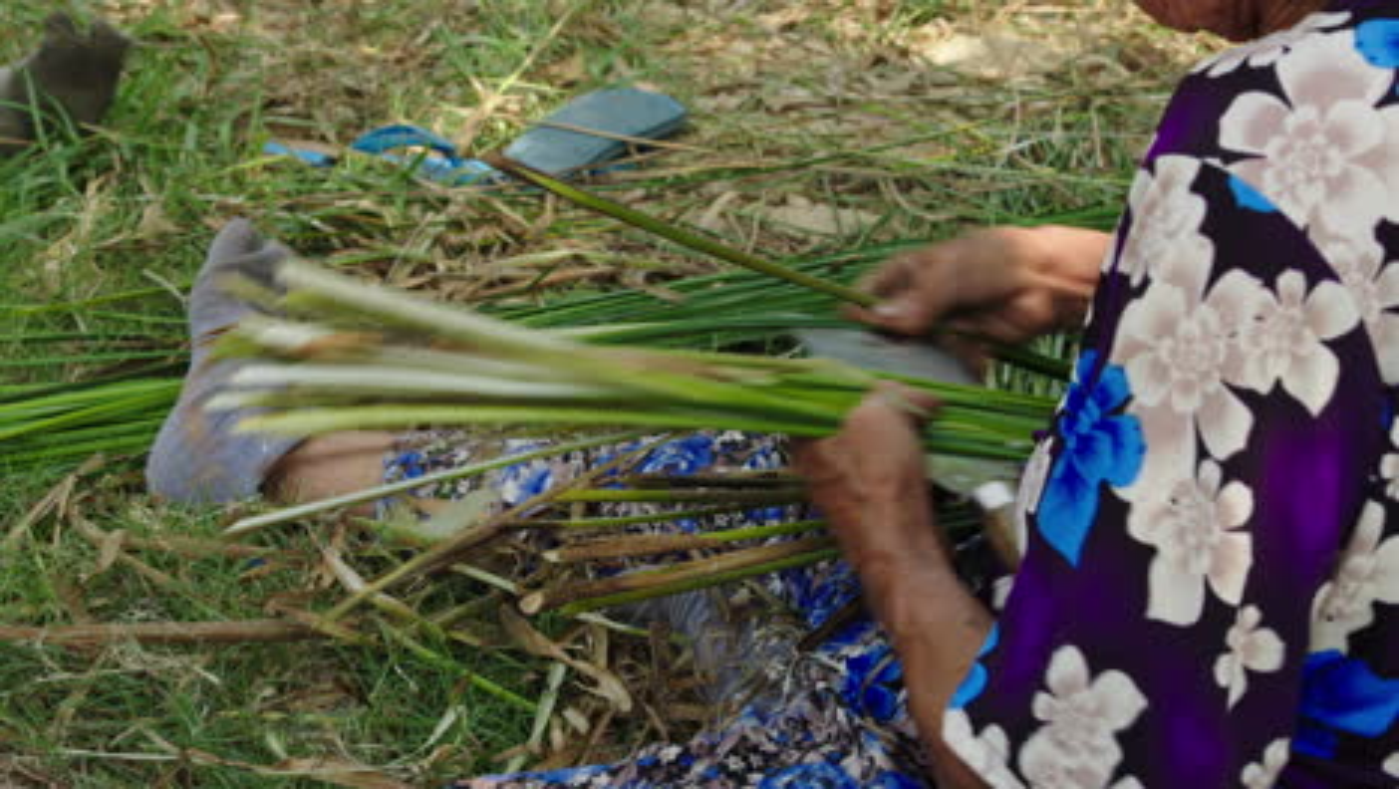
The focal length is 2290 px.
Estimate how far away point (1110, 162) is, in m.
1.894
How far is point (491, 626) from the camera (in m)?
1.435
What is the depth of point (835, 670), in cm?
123.6
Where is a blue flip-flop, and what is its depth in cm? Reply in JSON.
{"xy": [536, 147], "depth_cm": 193.1}
